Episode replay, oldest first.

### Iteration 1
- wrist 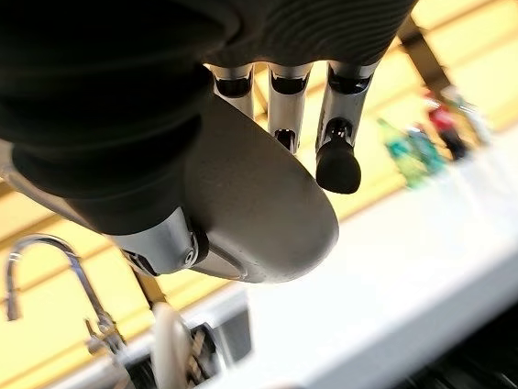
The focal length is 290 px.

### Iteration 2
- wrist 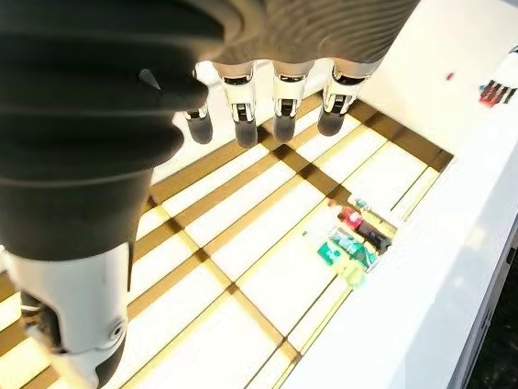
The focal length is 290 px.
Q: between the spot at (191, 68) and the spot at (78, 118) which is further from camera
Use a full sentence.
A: Of the spot at (191, 68) and the spot at (78, 118), the one sitting further away is the spot at (191, 68).
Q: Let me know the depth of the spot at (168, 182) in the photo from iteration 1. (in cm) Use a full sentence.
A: The spot at (168, 182) in the photo from iteration 1 has a depth from the camera of 7 cm.
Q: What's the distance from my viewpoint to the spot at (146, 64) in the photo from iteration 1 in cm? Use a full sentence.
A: Seen from the camera, the spot at (146, 64) in the photo from iteration 1 lies at a depth of 5 cm.
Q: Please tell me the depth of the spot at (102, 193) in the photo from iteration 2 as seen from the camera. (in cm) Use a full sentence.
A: From the lens, the spot at (102, 193) in the photo from iteration 2 is about 8 cm away.
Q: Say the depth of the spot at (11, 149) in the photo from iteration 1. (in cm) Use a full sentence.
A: Looking through the camera, the spot at (11, 149) in the photo from iteration 1 is about 6 cm away.
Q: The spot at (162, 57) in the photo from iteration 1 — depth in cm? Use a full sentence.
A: The distance between the lens and the spot at (162, 57) in the photo from iteration 1 is 5 cm.
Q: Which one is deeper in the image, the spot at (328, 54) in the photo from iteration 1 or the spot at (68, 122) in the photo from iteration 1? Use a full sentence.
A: Comparing the spot at (328, 54) in the photo from iteration 1 and the spot at (68, 122) in the photo from iteration 1, the more distant object is the spot at (328, 54) in the photo from iteration 1.
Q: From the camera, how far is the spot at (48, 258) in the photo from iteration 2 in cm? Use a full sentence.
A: Seen from the camera, the spot at (48, 258) in the photo from iteration 2 lies at a depth of 10 cm.
